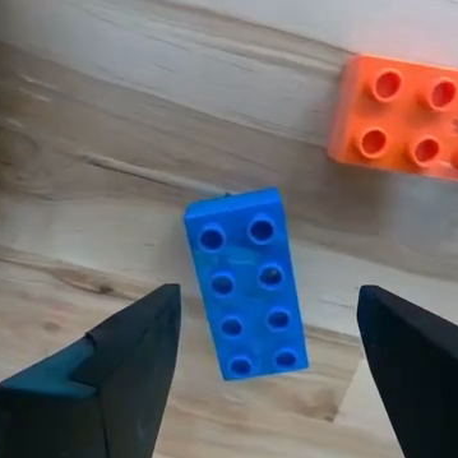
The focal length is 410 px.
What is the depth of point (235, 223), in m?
0.13
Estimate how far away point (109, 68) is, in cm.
14.1
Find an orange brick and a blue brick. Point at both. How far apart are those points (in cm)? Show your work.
Orange brick: at (452, 121), depth ≈ 12.1 cm
Blue brick: at (248, 287), depth ≈ 13.9 cm
Gap in the image plane ≈ 7.8 cm
Depth gap = 13.9 - 12.1 = 1.8 cm
Distance = √(gap in the image plane² + depth gap²) = √(7.8² + 1.8²) = 8.0 cm
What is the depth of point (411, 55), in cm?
13.7
